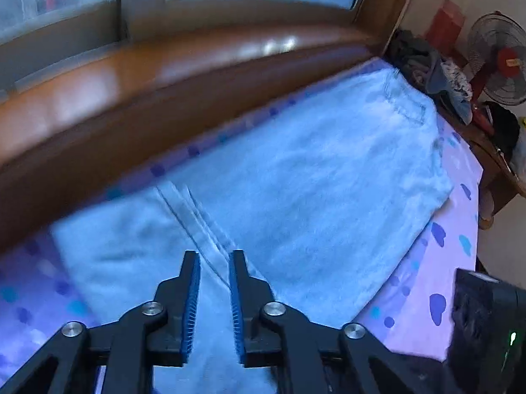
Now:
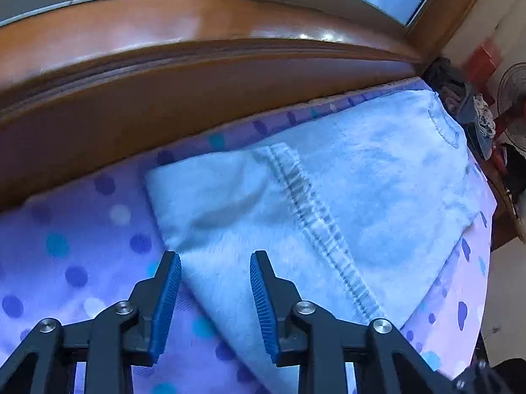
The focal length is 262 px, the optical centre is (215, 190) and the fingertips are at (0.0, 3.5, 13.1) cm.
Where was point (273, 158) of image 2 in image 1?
[160, 198]
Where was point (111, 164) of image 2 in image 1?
[31, 230]
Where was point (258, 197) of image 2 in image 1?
[151, 234]
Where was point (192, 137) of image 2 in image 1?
[96, 192]
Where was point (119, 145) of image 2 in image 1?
[37, 214]
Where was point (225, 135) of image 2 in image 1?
[122, 185]
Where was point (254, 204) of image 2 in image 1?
[147, 240]
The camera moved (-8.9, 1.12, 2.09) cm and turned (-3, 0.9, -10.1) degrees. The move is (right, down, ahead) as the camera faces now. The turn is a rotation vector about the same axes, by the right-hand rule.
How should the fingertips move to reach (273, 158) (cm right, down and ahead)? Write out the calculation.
Match in image 1: (160, 198)
Lens distortion: small
Without the rotation = (160, 198) rotated by (3, -0.9, 10.1) degrees = (156, 174)
Parallax in x = 156 - 273 = -117 px
Pixels from centre = 156 - 215 = -59 px
Depth = (focal length * move right - pixels from centre * move ahead) / parallax = (262 * (-8.9) - (-59) * 2.09) / (-117) = (-2331.8 - (-123.31)) / (-117) = -2208.49 / (-117) = 18.9 cm
Right of the camera = (x - centre x) * depth / focal length = (273 - 215) * 18.9 / 262 = 4.2 cm
Down from the camera = (y - centre y) * depth / focal length = (158 - 190) * 18.9 / 262 = -2.3 cm
Offset = (right, down, depth) - fingertips = (4.2, -2.3, 18.9) - (0.0, 3.5, 13.1) = (4.2, -5.8, 5.8) cm
Between the fingers? no
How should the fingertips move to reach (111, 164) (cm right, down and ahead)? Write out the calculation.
Match in image 1: (31, 230)
Lens distortion: too large to triangulate
Depth by eye: about 15.9 cm
Right of the camera: about -6.7 cm
Down from the camera: about -1.7 cm
Offset = (right, down, depth) - fingertips = (-6.7, -1.7, 15.9) - (0.0, 3.5, 13.1) = (-6.7, -5.2, 2.8) cm
Between the fingers? no
